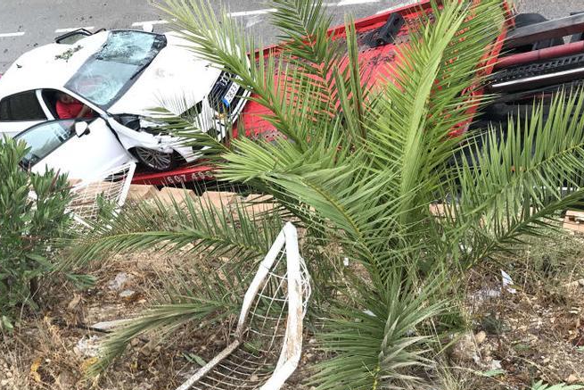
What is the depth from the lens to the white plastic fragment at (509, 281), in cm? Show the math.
Opposite edges: (500, 269), (513, 294)
Real span across the line of sight ~ 18.1 cm
Span in pixels = sqrt((513 - 500)**2 + (294 - 269)**2) = 28 px
Focal length ~ 660 px
Depth = focal length * real span / span in pixels = 660 * 18.1 / 28 = 426.6 cm
